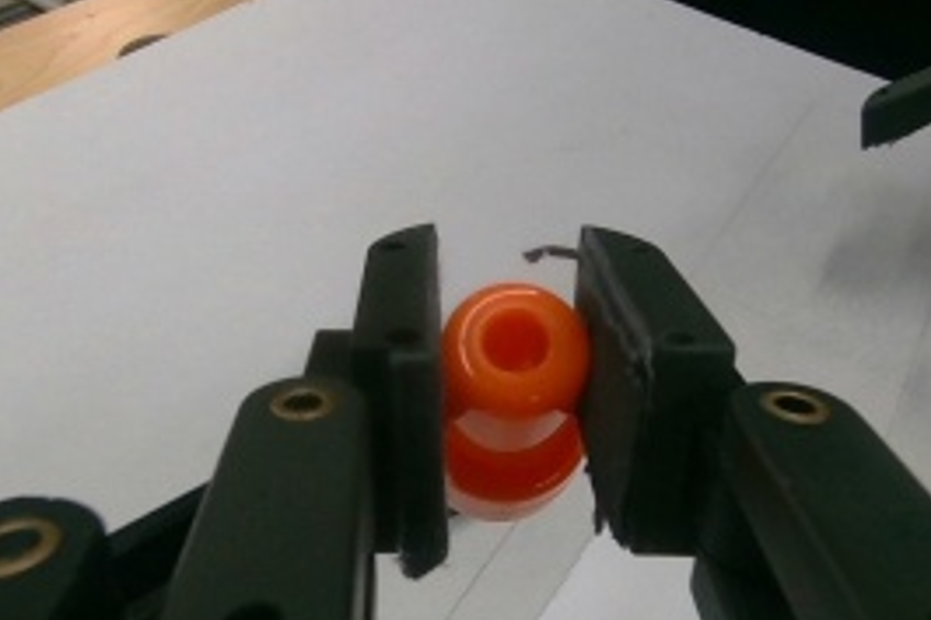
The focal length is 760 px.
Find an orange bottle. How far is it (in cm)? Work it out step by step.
Pixel: (512, 345)
Endpoints: (514, 285), (514, 516)
Apparent size = 516 - 285 = 231 px
Physical size ≈ 3.3 cm
Depth = focal length * physical size / apparent size = 760 * 3.3 / 231 = 10.9 cm
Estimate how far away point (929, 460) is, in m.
0.271
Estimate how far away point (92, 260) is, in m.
0.290
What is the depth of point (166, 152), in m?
0.340
